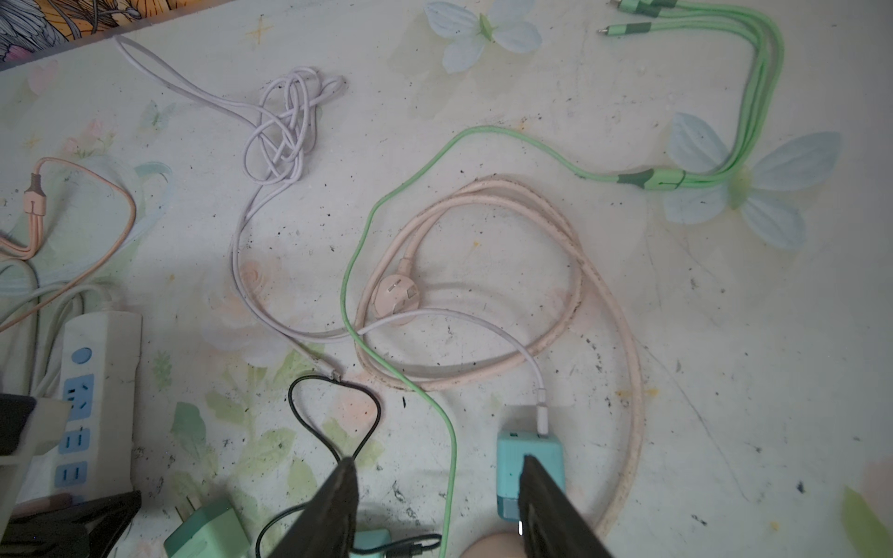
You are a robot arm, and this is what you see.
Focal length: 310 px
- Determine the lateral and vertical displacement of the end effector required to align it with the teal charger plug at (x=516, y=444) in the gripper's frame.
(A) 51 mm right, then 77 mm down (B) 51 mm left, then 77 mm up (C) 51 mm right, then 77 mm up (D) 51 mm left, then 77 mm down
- (A) 51 mm right, then 77 mm down
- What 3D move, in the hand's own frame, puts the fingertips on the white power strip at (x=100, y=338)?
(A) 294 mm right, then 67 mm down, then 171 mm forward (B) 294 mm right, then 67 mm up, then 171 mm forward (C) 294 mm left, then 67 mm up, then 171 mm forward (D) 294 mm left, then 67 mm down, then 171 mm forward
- (D) 294 mm left, then 67 mm down, then 171 mm forward
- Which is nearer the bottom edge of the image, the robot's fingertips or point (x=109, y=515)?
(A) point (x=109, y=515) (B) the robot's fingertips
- (A) point (x=109, y=515)
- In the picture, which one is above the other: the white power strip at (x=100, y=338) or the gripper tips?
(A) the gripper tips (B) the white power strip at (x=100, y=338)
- (B) the white power strip at (x=100, y=338)
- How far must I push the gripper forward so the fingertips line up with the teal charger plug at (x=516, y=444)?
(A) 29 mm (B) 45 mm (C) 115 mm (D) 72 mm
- (D) 72 mm
